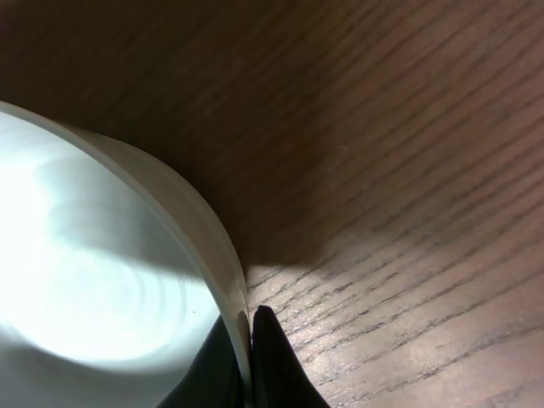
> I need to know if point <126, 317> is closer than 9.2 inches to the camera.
Yep.
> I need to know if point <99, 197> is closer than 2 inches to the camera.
Nope.
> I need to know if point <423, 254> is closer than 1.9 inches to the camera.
Nope.
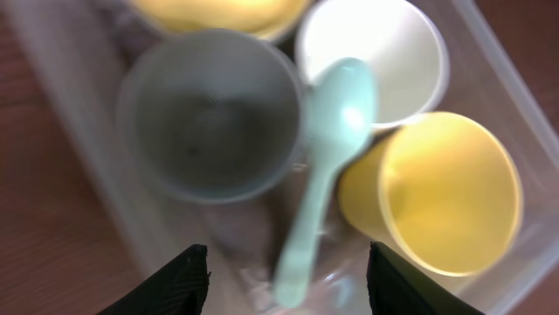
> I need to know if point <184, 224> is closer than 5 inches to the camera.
Nope.
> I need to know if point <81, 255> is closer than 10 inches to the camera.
Yep.
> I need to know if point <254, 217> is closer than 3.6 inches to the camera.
Nope.
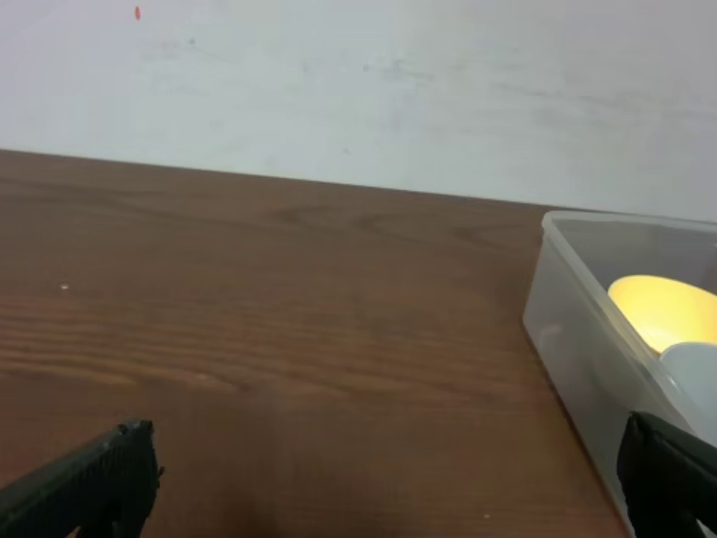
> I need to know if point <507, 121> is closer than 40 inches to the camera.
Yep.
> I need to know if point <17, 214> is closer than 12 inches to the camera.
Nope.
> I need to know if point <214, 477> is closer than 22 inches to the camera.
Yep.
